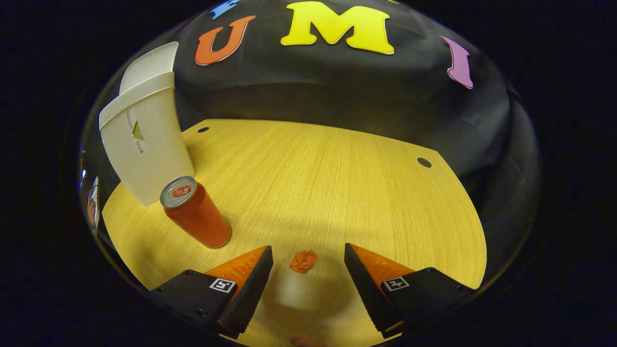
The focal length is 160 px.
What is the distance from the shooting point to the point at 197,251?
6.62 inches

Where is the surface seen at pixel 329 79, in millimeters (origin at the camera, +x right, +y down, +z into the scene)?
(65, -362, 395)

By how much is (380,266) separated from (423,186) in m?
0.318

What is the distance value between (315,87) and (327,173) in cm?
34.3

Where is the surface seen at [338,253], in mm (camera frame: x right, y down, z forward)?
(41, 117, 191)

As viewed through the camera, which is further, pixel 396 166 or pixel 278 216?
pixel 396 166

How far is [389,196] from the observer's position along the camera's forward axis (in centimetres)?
27.9

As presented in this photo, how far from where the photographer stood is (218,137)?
463 millimetres

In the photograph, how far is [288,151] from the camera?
392 mm

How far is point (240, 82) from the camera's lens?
43.6cm

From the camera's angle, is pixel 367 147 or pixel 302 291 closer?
pixel 302 291

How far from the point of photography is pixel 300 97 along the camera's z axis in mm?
466

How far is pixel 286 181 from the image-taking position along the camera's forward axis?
11.86 inches

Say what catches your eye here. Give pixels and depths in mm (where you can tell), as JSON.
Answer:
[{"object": "wooden table", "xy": [328, 178], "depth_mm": 315}, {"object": "white garbage bin", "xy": [142, 149]}, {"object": "small crumpled orange paper", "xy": [302, 260], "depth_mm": 171}, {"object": "orange pop can", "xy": [194, 219], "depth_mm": 131}]

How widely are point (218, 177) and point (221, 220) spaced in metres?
0.159

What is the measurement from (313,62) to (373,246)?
561 mm

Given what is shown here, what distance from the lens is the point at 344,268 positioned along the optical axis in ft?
0.567
